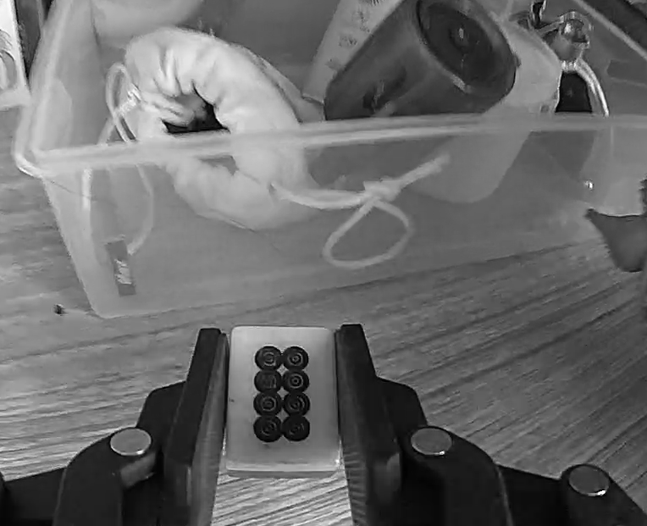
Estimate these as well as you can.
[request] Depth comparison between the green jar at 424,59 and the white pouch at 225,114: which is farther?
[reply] white pouch
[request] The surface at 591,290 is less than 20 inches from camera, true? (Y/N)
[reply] Y.
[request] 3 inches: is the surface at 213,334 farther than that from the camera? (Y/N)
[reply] Y.
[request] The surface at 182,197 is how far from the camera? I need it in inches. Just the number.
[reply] 5.0
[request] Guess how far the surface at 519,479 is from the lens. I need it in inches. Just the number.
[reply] 3.1
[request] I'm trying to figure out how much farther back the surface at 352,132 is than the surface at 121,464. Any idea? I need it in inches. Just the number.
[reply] 1.9
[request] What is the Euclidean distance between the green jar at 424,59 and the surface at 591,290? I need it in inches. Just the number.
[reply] 5.4
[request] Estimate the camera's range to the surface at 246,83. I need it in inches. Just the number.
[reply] 6.2
